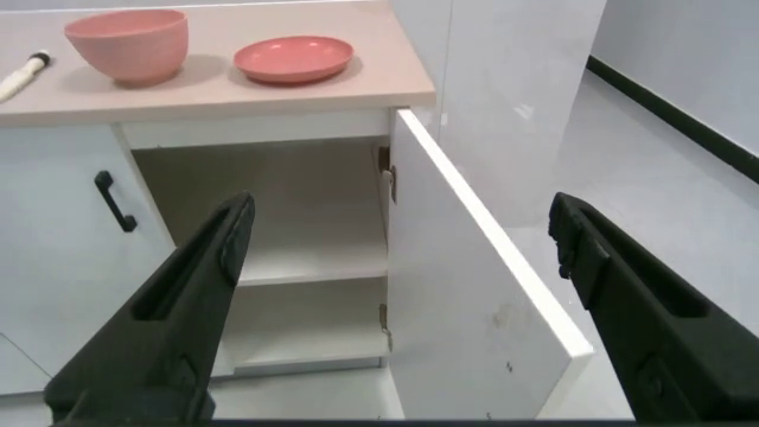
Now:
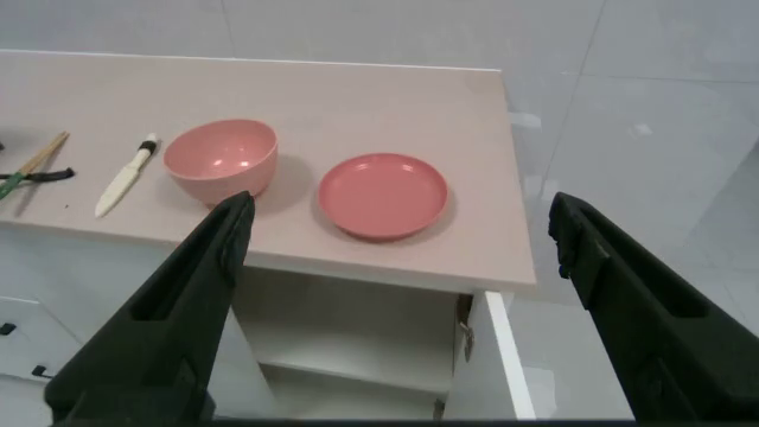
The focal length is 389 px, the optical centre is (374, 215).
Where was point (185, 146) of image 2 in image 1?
[89, 31]
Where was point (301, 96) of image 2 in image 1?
[203, 25]
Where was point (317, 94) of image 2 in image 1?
[218, 23]
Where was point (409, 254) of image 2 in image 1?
[328, 88]
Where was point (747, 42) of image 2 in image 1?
out of view
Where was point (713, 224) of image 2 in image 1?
[580, 152]
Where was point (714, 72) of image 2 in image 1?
out of view
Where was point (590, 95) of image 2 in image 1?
[461, 21]
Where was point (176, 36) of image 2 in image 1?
out of view
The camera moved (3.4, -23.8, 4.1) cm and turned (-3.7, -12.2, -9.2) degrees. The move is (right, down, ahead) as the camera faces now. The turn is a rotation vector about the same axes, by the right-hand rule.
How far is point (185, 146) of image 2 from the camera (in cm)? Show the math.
In image 1: (89, 31)
Lens distortion: small
Without the rotation = (89, 31) rotated by (3.7, 12.2, 9.2) degrees = (224, -12)
Parallax in y = -12 - 146 = -158 px
Pixels from centre = -12 - 215 = -227 px
Depth = (focal length * move down - pixels from centre * move ahead) / parallax = (389 * (-23.8) - (-227) * 4.1) / (-158) = (-9258.2 - (-930.7)) / (-158) = -8327.5 / (-158) = 52.7 cm
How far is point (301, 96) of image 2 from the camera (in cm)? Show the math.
In image 1: (203, 25)
Lens distortion: small
Without the rotation = (203, 25) rotated by (3.7, 12.2, 9.2) degrees = (323, -13)
Parallax in y = -13 - 96 = -109 px
Pixels from centre = -13 - 215 = -228 px
Depth = (focal length * move down - pixels from centre * move ahead) / parallax = (389 * (-23.8) - (-228) * 4.1) / (-109) = (-9258.2 - (-934.8)) / (-109) = -8323.4 / (-109) = 76.4 cm
